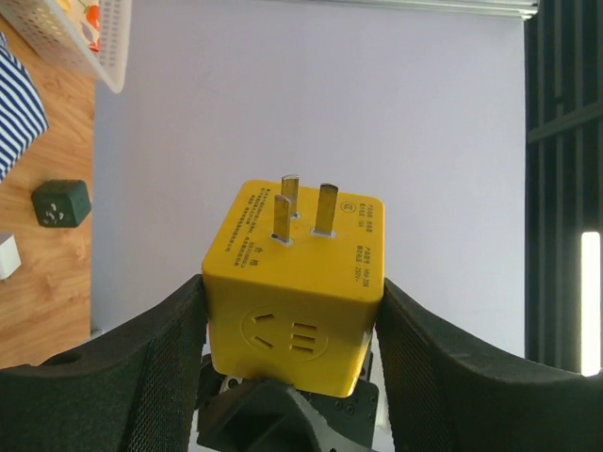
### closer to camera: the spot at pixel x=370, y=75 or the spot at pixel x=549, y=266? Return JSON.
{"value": "spot at pixel x=370, y=75"}

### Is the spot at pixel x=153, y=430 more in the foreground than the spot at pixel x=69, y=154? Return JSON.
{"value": true}

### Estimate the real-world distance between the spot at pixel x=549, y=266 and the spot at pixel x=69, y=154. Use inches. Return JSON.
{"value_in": 117.6}

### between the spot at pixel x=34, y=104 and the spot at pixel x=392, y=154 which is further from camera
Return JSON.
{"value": "spot at pixel x=392, y=154"}

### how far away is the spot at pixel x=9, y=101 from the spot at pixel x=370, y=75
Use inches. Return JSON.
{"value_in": 27.1}

